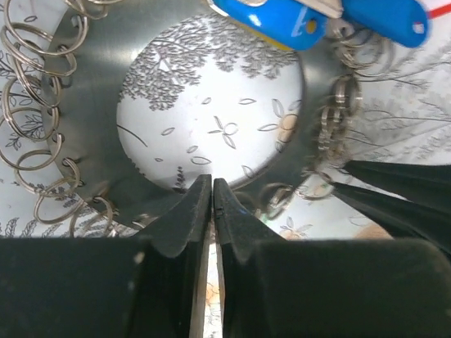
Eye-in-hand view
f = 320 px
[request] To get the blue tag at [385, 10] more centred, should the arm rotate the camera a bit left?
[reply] no
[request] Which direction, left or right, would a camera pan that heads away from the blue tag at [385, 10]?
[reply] left
